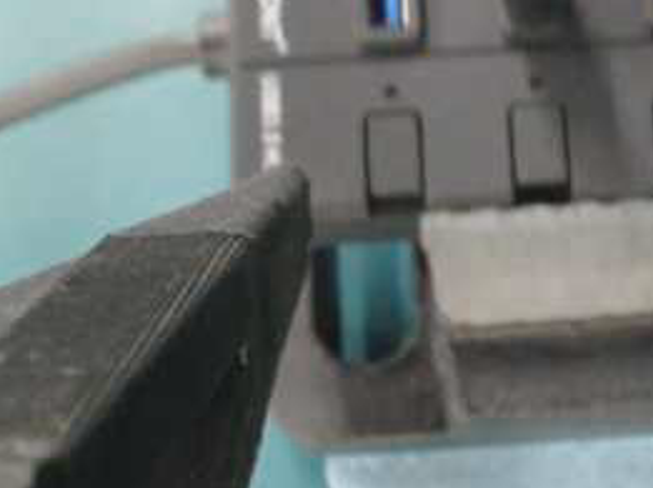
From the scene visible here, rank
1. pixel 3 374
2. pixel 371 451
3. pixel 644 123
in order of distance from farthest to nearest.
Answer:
pixel 371 451 → pixel 644 123 → pixel 3 374

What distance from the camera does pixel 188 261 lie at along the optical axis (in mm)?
119

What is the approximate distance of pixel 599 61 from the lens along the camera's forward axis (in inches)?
9.06

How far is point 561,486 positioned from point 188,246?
0.168 meters

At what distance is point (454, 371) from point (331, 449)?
2.06 inches

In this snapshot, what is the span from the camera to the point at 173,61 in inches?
9.80

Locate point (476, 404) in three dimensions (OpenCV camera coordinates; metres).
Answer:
(0.021, 0.023, 0.233)

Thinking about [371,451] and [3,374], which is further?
[371,451]

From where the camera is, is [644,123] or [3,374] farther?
[644,123]

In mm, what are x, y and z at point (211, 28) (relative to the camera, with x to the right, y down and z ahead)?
(-17, -32, 247)

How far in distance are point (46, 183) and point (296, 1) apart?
0.081 metres

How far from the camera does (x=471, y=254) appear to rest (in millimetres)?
228

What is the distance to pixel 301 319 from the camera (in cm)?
27.8

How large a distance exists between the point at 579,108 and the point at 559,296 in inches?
1.07

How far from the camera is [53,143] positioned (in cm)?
30.1

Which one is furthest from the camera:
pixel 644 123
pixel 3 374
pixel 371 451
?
pixel 371 451

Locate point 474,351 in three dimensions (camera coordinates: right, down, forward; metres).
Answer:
(0.021, 0.015, 0.232)

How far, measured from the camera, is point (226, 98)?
299 mm

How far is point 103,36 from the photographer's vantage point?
0.304 metres

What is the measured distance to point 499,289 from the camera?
227mm

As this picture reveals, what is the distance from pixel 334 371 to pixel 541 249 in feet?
0.196
